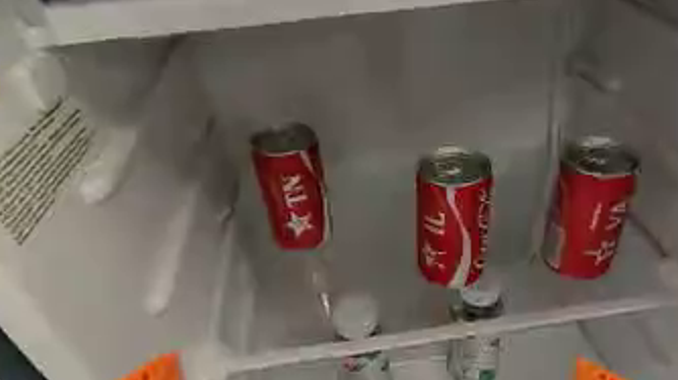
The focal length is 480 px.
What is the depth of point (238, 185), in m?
0.534
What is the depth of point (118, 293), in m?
0.262
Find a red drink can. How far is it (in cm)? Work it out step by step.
Location: (287, 153)
Edge pixels: (280, 126), (302, 248)
Size in the image = √((302 − 280)² + (248 − 126)²) = 124 px
Physical size ≈ 10.9 cm
Depth = focal length × physical size / size in the image = 480 × 10.9 / 124 = 42.2 cm
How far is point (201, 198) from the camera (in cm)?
41.8
